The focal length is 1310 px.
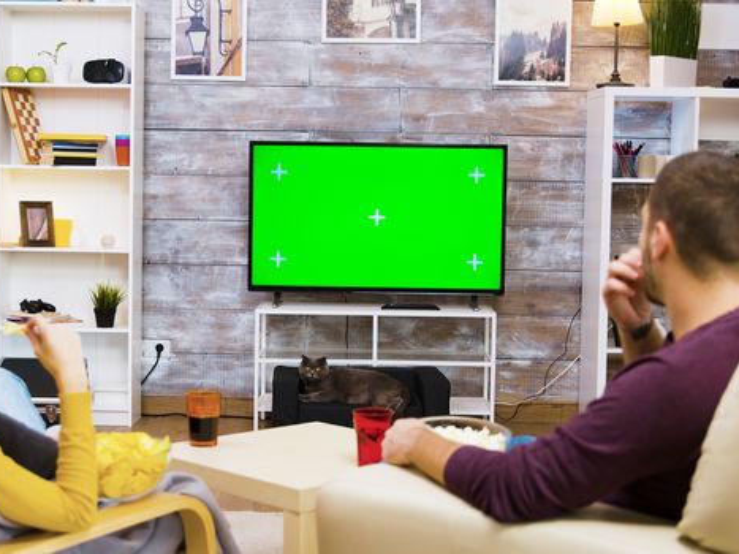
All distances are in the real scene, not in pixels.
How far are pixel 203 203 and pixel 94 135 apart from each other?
592 mm

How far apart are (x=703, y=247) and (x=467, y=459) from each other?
1.52 ft

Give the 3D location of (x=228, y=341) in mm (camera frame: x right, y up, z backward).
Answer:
(-666, -303, -6160)

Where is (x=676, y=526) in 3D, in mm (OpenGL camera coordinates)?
(434, -352, -1852)

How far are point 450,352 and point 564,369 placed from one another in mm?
539

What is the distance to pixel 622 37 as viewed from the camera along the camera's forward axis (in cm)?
606

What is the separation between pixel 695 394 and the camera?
178 centimetres

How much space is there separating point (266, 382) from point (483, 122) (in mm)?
1598

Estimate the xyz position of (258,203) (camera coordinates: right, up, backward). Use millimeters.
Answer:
(-499, 332, -5874)

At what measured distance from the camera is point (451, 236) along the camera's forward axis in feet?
19.4

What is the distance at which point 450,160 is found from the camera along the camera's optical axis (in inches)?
231

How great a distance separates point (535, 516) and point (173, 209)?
4448mm

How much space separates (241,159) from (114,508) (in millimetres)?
3961

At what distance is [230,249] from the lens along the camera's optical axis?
20.0ft

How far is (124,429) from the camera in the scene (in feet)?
19.2

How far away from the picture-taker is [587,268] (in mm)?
5981

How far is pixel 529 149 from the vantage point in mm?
6066

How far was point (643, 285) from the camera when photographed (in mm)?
2206
